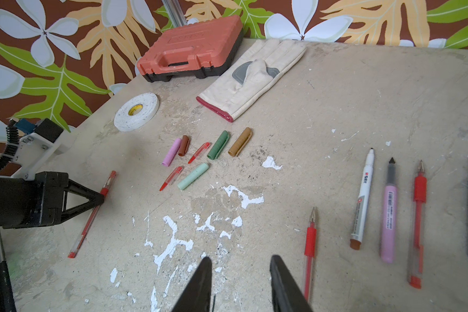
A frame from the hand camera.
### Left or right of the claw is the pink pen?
Right.

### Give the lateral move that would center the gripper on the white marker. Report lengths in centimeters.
Right by 14.5 centimetres.

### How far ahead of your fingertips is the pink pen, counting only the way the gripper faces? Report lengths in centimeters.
About 9.4 centimetres.

